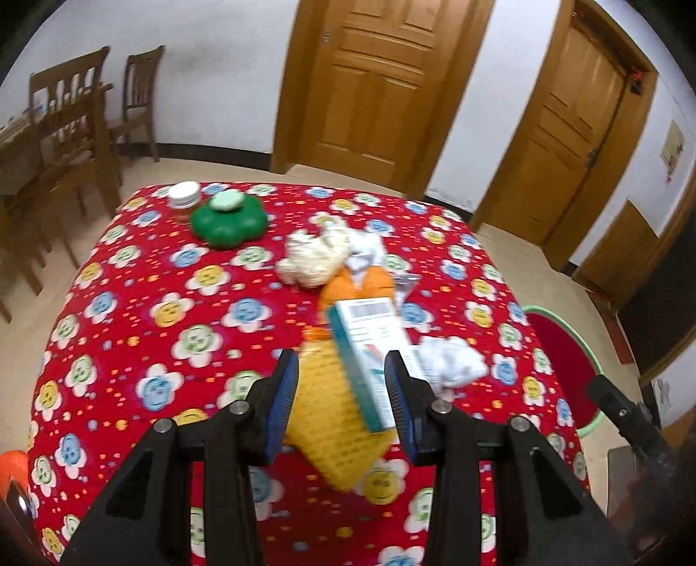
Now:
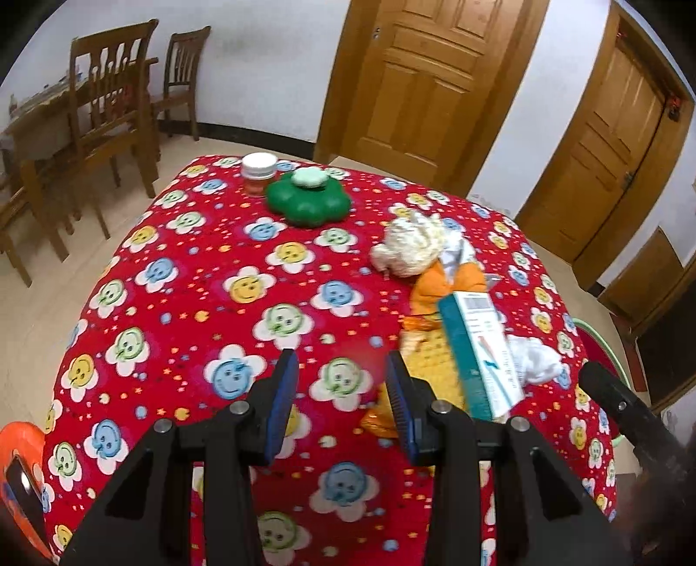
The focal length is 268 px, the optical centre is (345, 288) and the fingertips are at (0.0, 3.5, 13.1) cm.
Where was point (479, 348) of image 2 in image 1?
[364, 357]
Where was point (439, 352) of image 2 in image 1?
[328, 362]
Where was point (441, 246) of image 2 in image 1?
[345, 253]
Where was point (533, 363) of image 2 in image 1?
[448, 366]
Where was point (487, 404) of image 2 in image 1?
[375, 413]
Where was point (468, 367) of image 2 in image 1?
[355, 376]
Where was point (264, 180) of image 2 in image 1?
[187, 208]
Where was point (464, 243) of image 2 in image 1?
[377, 246]
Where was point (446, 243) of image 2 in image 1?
[352, 249]
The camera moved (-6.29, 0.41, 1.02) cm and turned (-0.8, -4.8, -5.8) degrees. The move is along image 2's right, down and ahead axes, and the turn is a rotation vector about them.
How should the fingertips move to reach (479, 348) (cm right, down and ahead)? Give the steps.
Same point in image 1: (364, 357)
Lens distortion: too large to triangulate
Depth by eye ~ 15.0 cm
Right of the camera ~ 8.4 cm
Down from the camera ~ 3.7 cm
From the fingertips = (right, down, depth) - fingertips = (8.4, 3.7, 15.0) - (0.0, 3.5, 13.1) = (8.4, 0.2, 1.9) cm
Is that point where the fingertips would close? no
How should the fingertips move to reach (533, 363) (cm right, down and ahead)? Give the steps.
Same point in image 1: (448, 366)
Lens distortion: too large to triangulate
Depth by eye ~ 16.7 cm
Right of the camera ~ 14.8 cm
Down from the camera ~ 5.9 cm
From the fingertips = (right, down, depth) - fingertips = (14.8, 5.9, 16.7) - (0.0, 3.5, 13.1) = (14.8, 2.4, 3.6) cm
Is that point where the fingertips would close? no
